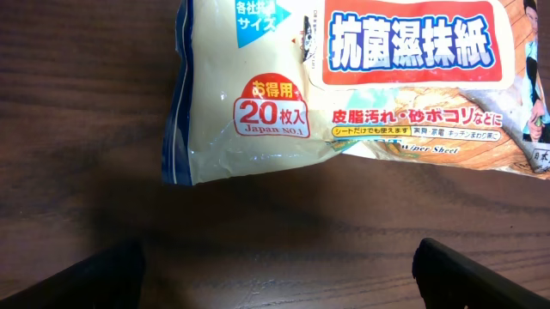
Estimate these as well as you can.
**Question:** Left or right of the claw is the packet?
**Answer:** right

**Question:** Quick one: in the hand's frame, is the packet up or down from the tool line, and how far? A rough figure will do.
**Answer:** up by 2 in

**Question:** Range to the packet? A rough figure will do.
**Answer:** 5 in

